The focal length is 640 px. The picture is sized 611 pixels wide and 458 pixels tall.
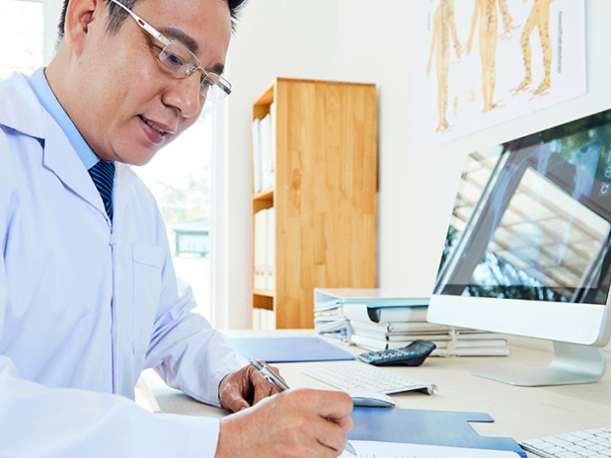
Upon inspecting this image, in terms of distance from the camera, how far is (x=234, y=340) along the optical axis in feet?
5.56

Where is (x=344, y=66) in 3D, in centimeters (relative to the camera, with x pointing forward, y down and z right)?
(312, -80, 19)

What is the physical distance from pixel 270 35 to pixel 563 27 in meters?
1.83

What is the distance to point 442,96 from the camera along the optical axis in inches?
84.4

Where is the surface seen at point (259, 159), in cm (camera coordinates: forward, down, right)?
(295, -33, -22)

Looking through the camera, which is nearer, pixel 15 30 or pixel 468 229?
pixel 468 229

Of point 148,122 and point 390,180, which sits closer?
point 148,122

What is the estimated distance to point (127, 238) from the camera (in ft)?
3.33

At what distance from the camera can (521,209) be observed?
1246 mm

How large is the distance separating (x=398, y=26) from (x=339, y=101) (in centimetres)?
37

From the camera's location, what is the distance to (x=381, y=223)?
2655mm

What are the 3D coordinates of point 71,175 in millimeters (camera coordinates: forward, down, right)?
(892, -78, -337)

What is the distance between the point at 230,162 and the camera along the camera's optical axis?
122 inches

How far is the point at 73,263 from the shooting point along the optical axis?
2.85 ft

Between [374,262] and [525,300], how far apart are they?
1533 mm

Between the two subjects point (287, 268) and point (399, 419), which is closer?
point (399, 419)

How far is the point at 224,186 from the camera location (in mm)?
3146

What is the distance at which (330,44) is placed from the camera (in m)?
3.24

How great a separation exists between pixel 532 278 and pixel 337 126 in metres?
1.61

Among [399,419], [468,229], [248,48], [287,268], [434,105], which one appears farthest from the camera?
[248,48]

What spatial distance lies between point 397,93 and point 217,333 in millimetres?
1617

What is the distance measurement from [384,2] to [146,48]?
195cm

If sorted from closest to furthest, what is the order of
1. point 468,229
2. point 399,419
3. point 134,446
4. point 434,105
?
point 134,446 → point 399,419 → point 468,229 → point 434,105
